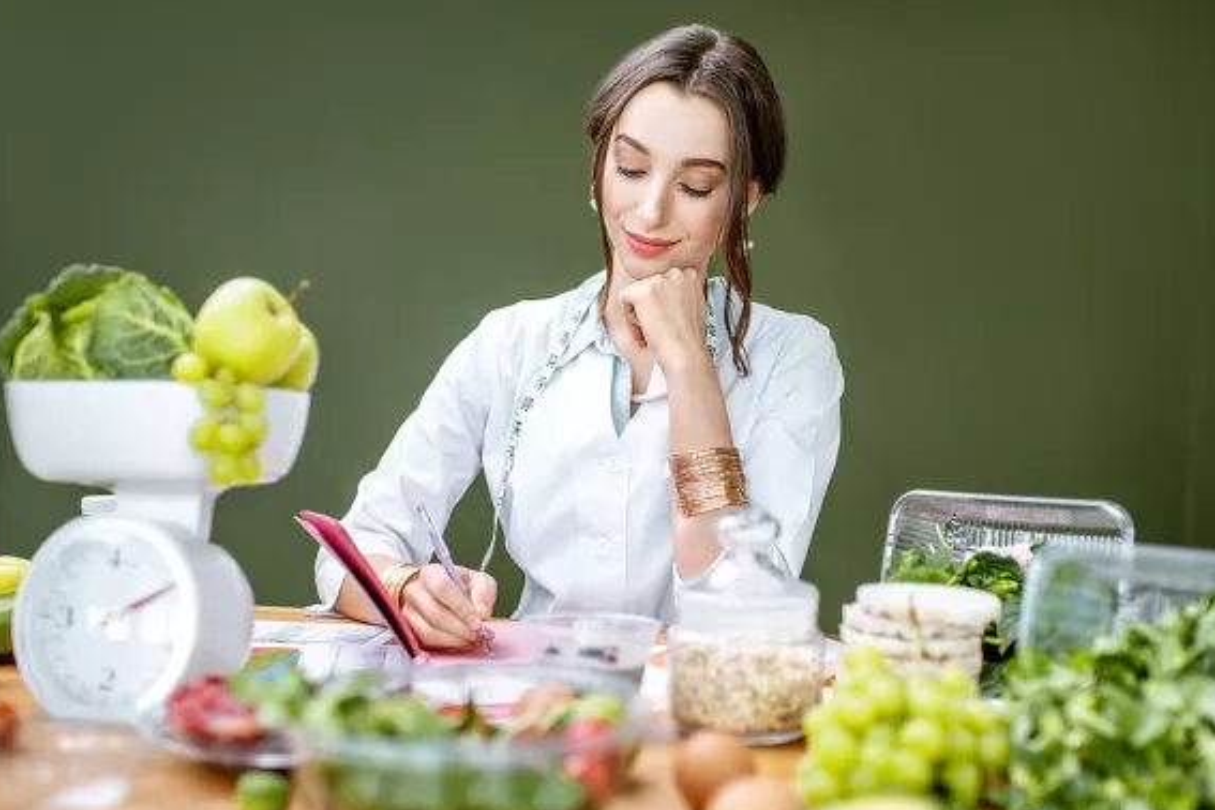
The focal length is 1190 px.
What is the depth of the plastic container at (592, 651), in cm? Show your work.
Edges: (522, 624), (650, 652)
Actual size ≈ 14.1 cm
Size in the image = √((650 - 522)² + (652 - 624)²) = 131 px
Distance = focal length · actual size / size in the image = 1190 · 14.1 / 131 = 128.1 cm
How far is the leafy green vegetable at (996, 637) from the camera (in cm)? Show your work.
Edges: (986, 550), (987, 695)
Actual size ≈ 18.1 cm
Size in the image = √((987 - 986)² + (695 - 550)²) = 145 px
Distance = focal length · actual size / size in the image = 1190 · 18.1 / 145 = 148.5 cm
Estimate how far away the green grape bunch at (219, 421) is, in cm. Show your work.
Edges: (193, 351), (229, 487)
Actual size ≈ 13.1 cm
Size in the image = √((229 - 193)² + (487 - 351)²) = 141 px
Distance = focal length · actual size / size in the image = 1190 · 13.1 / 141 = 110.6 cm
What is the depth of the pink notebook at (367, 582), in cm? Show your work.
Edges: (294, 516), (531, 652)
Actual size ≈ 32.8 cm
Size in the image = √((531 - 294)² + (652 - 516)²) = 273 px
Distance = focal length · actual size / size in the image = 1190 · 32.8 / 273 = 143.0 cm
